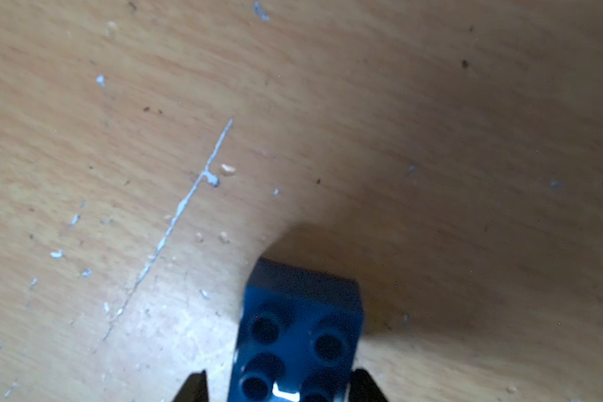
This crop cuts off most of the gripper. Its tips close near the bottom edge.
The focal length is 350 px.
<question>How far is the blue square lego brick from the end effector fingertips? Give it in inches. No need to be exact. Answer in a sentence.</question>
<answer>The separation between the fingertips and the blue square lego brick measures 1 inch.</answer>
